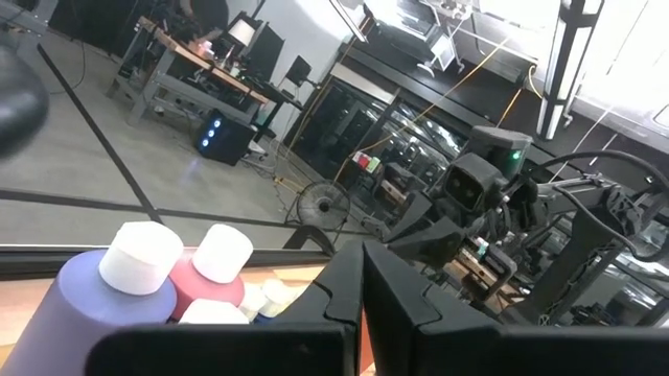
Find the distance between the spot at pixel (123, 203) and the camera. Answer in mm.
2062 mm
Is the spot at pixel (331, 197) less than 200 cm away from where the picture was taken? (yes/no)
no
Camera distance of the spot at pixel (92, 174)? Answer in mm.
2115 mm
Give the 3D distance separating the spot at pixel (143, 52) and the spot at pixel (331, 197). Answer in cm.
244.1 cm
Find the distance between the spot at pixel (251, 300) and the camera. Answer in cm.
25.2 cm
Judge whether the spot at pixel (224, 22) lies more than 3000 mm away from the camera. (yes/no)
yes
